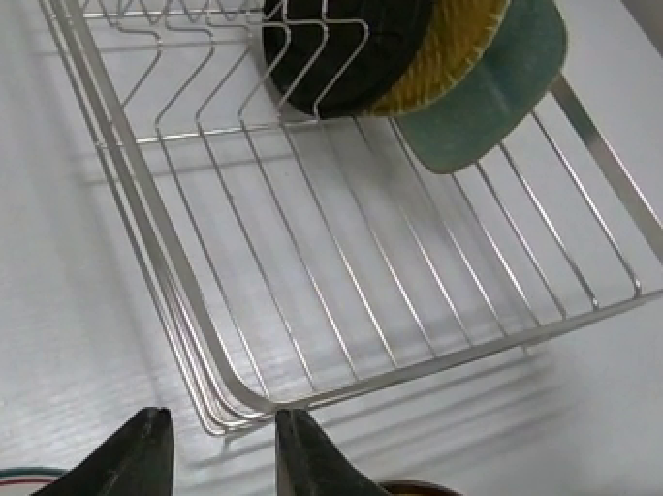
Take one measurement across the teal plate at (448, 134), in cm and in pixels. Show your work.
Real size ≈ 12.6 cm
Opposite edges: (424, 165), (553, 0)
Apparent size = √((553 − 424)² + (165 − 0)²) = 209 px
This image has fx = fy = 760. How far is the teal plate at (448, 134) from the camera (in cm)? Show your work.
Depth = focal length × real size ÷ apparent size = 760 × 12.6 ÷ 209 = 45.8 cm
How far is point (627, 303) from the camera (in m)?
0.424
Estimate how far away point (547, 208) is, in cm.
60.1
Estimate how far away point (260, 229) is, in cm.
50.0
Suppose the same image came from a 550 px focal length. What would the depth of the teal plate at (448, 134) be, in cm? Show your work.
Depth = focal length × real size ÷ apparent size = 550 × 12.6 ÷ 209 = 33.2 cm
